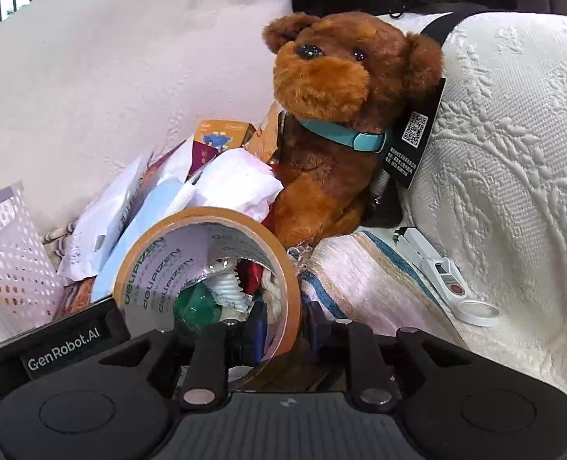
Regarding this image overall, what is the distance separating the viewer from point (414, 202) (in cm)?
23.2

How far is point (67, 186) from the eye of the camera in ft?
1.344

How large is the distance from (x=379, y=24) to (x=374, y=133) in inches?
3.39

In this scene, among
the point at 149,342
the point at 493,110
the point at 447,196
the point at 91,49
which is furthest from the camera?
the point at 91,49

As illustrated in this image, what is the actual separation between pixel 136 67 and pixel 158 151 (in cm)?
13.9

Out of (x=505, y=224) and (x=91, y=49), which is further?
(x=91, y=49)

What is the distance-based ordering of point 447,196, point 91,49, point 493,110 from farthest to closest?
1. point 91,49
2. point 447,196
3. point 493,110

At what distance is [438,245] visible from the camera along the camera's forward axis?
21.3 centimetres

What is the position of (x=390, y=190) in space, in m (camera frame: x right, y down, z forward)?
(0.097, -0.037, 0.260)

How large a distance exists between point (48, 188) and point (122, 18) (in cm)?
30.6

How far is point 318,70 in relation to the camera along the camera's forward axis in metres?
0.168

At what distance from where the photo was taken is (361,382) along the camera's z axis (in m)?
0.062

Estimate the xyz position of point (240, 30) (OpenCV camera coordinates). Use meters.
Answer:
(-0.063, -0.297, 0.371)

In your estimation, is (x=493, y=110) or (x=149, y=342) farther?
(x=493, y=110)

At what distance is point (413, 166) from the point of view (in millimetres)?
206

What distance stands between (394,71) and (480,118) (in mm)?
66

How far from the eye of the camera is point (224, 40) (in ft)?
1.223

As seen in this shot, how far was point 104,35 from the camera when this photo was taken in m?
0.323

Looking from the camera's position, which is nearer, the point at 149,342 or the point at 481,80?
the point at 149,342

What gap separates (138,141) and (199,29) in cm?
19.4

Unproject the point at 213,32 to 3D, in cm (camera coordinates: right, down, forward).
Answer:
(-10.2, -29.2, 36.3)

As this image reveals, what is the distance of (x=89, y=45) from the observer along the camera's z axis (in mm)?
324

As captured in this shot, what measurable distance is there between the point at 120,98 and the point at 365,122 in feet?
1.212
